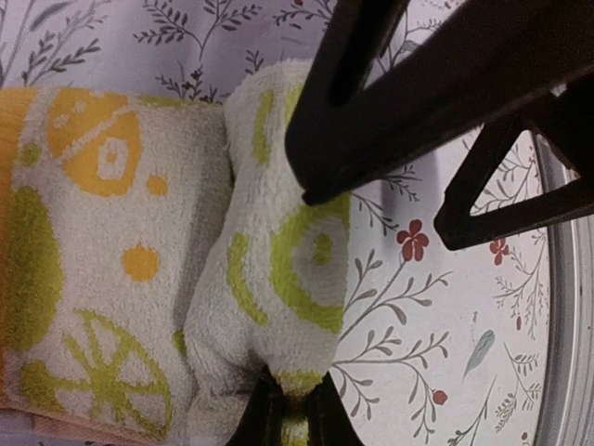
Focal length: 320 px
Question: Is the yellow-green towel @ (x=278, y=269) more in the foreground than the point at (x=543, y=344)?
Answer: yes

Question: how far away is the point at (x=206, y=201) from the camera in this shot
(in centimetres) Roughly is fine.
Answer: 10 centimetres

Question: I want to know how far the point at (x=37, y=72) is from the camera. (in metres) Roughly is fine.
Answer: 0.10 metres

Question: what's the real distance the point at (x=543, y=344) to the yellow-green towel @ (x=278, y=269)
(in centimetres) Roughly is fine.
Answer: 20 centimetres

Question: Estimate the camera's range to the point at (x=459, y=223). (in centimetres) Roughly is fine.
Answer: 10 centimetres

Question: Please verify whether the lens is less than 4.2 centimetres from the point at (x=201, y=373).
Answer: no

